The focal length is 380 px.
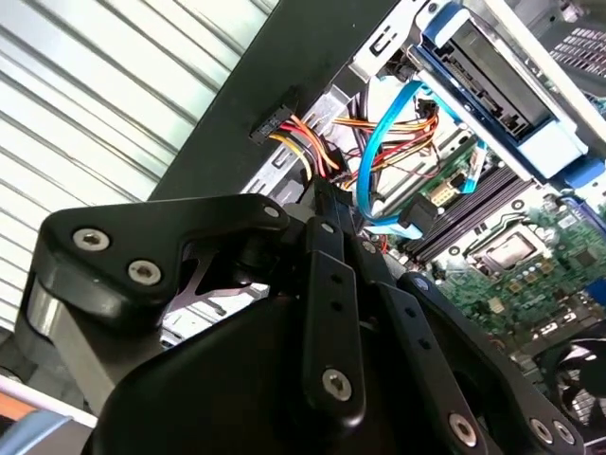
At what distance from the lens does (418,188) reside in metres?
0.363

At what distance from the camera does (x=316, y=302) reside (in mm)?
79

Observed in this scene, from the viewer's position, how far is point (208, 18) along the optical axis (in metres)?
0.308

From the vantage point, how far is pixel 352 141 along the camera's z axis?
337 millimetres

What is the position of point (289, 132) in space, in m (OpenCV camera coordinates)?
(-0.005, -0.041, 0.163)

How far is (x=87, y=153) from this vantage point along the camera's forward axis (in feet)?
1.259

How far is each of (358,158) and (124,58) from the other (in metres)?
0.226

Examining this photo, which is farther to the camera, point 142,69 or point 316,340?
point 142,69

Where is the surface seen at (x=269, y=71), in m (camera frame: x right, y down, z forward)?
(-0.014, -0.066, 0.160)

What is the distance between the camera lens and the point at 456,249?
392mm

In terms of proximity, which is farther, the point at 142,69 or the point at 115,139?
the point at 115,139

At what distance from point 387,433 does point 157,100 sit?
1.163 ft

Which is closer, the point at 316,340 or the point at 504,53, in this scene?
the point at 316,340

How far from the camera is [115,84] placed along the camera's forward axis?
1.126ft

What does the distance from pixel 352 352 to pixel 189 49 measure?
325mm

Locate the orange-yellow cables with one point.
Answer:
[322, 149]

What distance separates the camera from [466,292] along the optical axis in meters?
0.423

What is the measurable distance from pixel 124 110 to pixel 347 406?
0.372m
